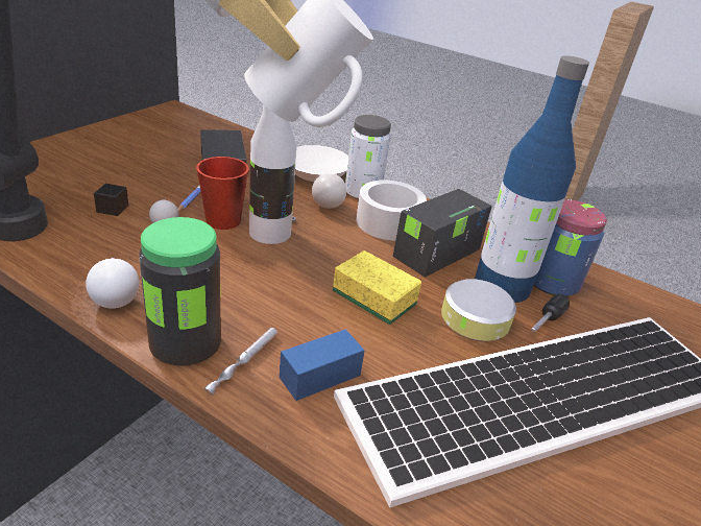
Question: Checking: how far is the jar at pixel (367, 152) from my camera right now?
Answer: About 90.2 centimetres.

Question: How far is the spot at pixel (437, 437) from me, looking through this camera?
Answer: About 55.0 centimetres.

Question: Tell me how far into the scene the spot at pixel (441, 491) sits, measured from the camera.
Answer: About 52.0 centimetres.

